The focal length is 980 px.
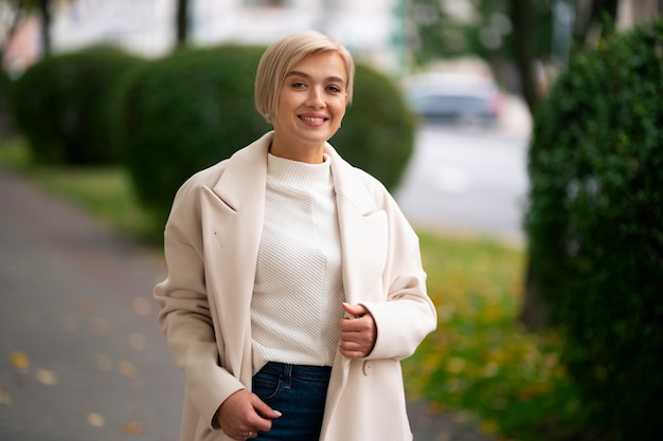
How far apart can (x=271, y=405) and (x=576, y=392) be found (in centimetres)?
410

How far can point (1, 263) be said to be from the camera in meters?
10.3

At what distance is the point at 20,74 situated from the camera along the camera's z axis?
21.6 metres

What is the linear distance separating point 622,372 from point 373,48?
54.4 m

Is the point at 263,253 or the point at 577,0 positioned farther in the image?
the point at 577,0

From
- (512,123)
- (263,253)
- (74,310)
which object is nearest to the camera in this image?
(263,253)

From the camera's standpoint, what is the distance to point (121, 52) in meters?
20.8

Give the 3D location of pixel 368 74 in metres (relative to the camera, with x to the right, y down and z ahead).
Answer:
(0.42, -1.68, 11.35)

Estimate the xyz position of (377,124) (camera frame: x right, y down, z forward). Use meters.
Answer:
(0.53, -1.10, 11.26)

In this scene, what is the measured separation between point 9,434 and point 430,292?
5.63 m

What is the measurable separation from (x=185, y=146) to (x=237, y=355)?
8.46 m

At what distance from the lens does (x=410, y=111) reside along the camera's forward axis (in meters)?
11.9

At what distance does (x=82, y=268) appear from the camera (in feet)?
33.7

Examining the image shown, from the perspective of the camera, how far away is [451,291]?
33.1 ft

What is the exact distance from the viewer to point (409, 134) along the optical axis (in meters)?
11.7

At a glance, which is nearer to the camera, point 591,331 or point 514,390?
point 591,331

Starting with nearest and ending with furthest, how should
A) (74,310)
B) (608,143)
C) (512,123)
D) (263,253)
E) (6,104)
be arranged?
(263,253) → (608,143) → (74,310) → (6,104) → (512,123)

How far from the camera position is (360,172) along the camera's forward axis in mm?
2619

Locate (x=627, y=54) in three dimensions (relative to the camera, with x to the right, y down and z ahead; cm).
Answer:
(149, -84, 496)

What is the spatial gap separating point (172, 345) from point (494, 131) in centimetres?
3832

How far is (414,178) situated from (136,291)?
46.1 ft

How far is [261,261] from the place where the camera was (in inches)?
95.1

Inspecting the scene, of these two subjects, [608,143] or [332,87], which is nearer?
[332,87]
